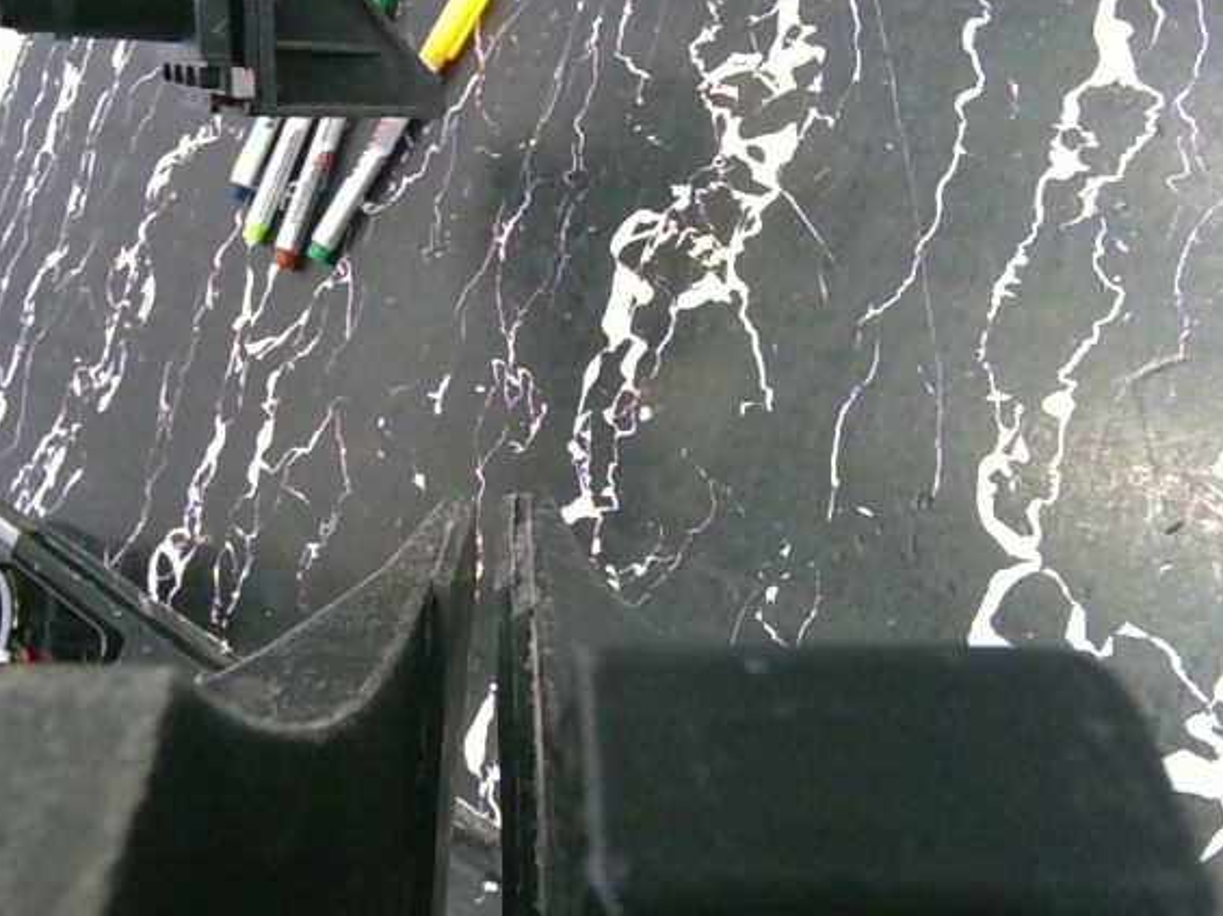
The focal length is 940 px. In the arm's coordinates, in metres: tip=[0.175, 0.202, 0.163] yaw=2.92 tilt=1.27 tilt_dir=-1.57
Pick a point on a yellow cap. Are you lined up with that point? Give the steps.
Yellow cap: pixel (457, 22)
Where the gripper would land, going straight down: (810, 598)
Gap right in the picture ≈ -0.125 m
Gap up in the picture ≈ 0.253 m
Picture right, in the arm's axes = (cos(yaw), sin(yaw)) = (cos(2.92), sin(2.92)) = (-0.976, 0.220)
Picture up, in the arm's axes = (-sin(yaw), cos(yaw)) = (-0.220, -0.976)
Move = gap right × picture right + gap up × picture up = -0.125 × (-0.976, 0.220) + 0.253 × (-0.220, -0.976) = (0.066, -0.274) m
Goal = tip + move = (0.175, 0.202) + (0.066, -0.274) = (0.241, -0.072) m
Length of the move = √(0.066² + (-0.274)²) = 0.282 m
Lined up (within 0.02 m)? 0.282 ≥ 0.02, so no
